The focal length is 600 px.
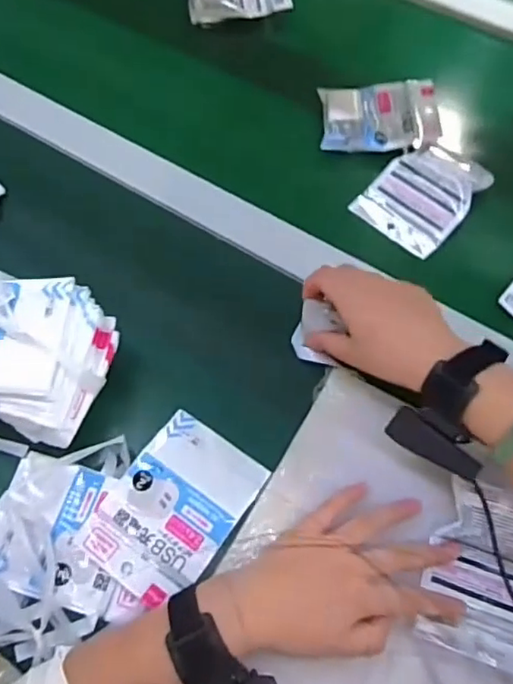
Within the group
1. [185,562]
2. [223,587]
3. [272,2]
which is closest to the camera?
[223,587]

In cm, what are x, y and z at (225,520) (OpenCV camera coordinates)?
(-2.5, 14.3, 48.4)

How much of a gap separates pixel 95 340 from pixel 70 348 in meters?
0.029

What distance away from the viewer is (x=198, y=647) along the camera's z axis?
0.401 meters

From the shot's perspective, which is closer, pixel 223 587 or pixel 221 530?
pixel 223 587

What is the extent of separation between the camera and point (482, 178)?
2.074 feet

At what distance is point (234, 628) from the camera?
1.356ft

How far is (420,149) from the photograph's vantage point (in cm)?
64.6

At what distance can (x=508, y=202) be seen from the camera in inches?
29.48

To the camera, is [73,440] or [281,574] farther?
[73,440]

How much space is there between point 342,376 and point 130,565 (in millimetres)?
232

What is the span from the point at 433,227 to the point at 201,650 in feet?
1.465

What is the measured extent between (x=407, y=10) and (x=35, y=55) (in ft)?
1.532

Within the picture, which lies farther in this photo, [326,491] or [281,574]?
[326,491]

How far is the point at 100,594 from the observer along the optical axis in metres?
0.460

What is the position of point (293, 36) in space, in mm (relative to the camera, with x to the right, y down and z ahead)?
(48, -397, 779)

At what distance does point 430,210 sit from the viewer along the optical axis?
62.6 cm

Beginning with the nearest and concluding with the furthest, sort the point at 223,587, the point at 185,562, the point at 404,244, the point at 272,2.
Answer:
the point at 223,587
the point at 185,562
the point at 404,244
the point at 272,2

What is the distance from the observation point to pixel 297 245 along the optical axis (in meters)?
0.611

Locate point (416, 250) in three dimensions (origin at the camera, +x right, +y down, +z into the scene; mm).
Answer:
(161, -93, 610)

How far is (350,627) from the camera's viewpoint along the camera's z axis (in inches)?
16.64

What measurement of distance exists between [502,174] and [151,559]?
602mm

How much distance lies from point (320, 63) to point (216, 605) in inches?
26.39
